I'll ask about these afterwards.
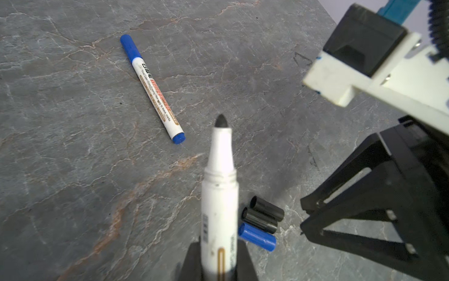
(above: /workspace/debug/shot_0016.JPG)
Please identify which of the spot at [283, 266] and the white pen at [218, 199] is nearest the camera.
white pen at [218, 199]
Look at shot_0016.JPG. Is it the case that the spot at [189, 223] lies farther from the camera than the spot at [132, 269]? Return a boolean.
true
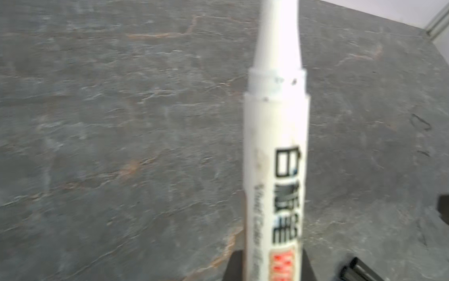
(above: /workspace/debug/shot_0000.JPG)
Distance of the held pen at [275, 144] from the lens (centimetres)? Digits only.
5.1
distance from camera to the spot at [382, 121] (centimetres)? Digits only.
39.6
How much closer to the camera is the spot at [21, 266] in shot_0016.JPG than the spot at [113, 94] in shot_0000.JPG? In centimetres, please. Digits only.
17.1
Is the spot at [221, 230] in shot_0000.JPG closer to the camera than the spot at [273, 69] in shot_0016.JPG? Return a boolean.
true
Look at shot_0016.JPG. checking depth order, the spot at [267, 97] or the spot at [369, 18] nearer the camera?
spot at [369, 18]
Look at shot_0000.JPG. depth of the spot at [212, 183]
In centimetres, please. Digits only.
28.0
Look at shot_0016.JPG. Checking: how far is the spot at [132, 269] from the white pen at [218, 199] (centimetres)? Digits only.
13.1
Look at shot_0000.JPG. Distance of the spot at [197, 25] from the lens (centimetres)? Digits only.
38.8
